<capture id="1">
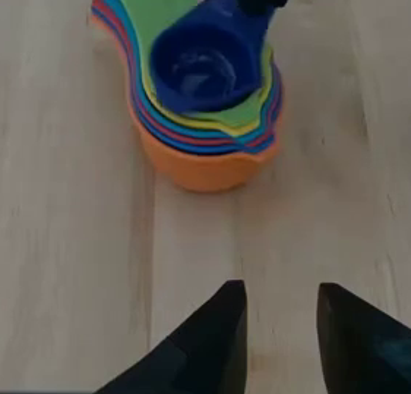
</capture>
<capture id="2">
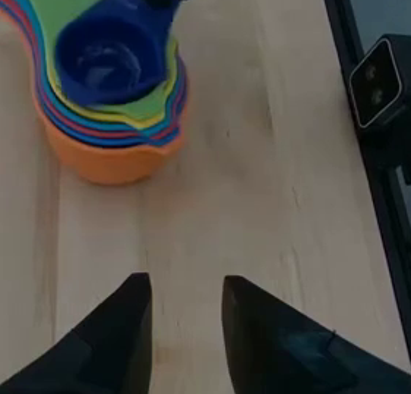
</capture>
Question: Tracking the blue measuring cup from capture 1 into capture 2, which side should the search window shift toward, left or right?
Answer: left

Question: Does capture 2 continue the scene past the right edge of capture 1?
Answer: yes

